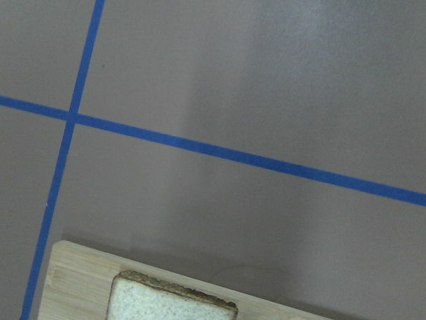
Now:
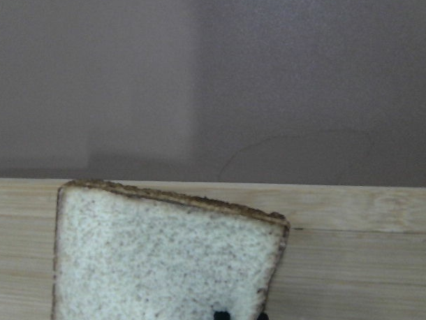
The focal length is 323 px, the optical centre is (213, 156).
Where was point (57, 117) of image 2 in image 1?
[121, 216]
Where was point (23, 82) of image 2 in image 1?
[104, 189]
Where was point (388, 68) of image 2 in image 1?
[316, 244]
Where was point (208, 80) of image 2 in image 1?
[216, 221]
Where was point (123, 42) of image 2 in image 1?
[171, 184]
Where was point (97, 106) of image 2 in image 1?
[147, 217]
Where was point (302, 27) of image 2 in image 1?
[275, 207]
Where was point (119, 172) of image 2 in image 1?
[152, 260]
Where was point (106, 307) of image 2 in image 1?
out of view
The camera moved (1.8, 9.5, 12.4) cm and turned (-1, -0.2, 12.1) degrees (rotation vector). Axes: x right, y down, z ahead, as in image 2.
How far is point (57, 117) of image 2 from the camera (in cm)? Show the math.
Same point in image 1: (121, 216)
Lens distortion: small
Corrected for the turn = (121, 216) rotated by (1, 0.2, -12.1) degrees = (136, 228)
Parallax in y = 228 − 117 = 111 px
Pixels from centre = 228 − 156 = 72 px
Depth = (focal length × move down − pixels from centre × move ahead) ÷ parallax = (323 × 9.5 − 72 × 12.4) ÷ 111 = (3068.5 − 892.8) ÷ 111 = 2175.7 ÷ 111 = 19.6 cm
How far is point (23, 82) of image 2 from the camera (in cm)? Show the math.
Same point in image 1: (104, 189)
Lens distortion: small
Corrected for the turn = (104, 189) rotated by (1, 0.2, -12.1) degrees = (114, 205)
Parallax in y = 205 − 82 = 123 px
Pixels from centre = 205 − 156 = 49 px
Depth = (focal length × move down − pixels from centre × move ahead) ÷ parallax = (323 × 9.5 − 49 × 12.4) ÷ 123 = (3068.5 − 607.6) ÷ 123 = 2460.9 ÷ 123 = 20.0 cm
